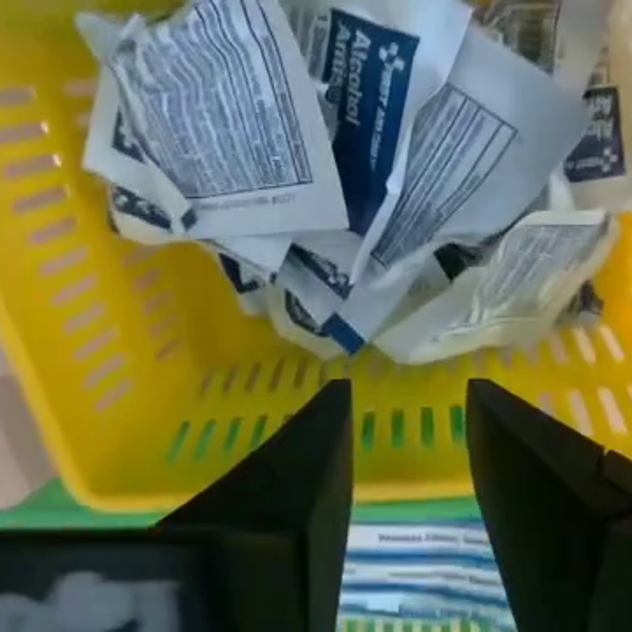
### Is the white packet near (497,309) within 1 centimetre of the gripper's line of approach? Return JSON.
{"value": false}

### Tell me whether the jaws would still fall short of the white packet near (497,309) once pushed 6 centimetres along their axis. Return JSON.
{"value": false}

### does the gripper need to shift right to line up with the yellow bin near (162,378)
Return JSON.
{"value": false}

